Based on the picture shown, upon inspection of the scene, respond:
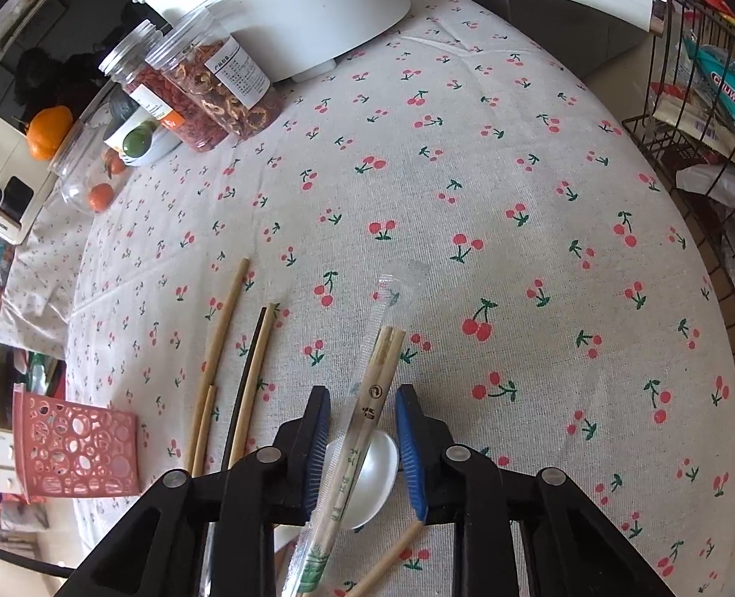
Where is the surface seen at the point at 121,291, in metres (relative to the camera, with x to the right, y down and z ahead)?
(-0.235, -0.011, 0.237)

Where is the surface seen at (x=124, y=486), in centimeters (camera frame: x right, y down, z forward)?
(-17.8, 13.4, 14.9)

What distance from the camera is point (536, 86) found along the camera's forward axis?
151 mm

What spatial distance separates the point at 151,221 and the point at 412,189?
0.826 ft

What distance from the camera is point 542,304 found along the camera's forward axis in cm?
11.6

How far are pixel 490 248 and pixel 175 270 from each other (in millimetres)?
213

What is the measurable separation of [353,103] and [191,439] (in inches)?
9.66

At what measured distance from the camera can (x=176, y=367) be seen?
0.18m

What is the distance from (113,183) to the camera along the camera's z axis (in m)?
0.34

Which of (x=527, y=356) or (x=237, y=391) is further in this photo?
(x=237, y=391)

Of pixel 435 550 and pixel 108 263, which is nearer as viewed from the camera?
pixel 435 550

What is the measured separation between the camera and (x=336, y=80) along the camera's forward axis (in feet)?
0.71

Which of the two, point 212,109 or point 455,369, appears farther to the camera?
point 212,109

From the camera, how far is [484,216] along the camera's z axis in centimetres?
13.8

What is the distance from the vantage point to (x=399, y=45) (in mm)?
209

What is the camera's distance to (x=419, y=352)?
129 mm

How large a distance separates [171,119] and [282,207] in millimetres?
158

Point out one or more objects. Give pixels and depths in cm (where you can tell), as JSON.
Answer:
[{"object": "black wire rack", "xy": [712, 220]}, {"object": "white spoon", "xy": [379, 473], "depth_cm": 11.1}, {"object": "pink basket", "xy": [76, 445]}]
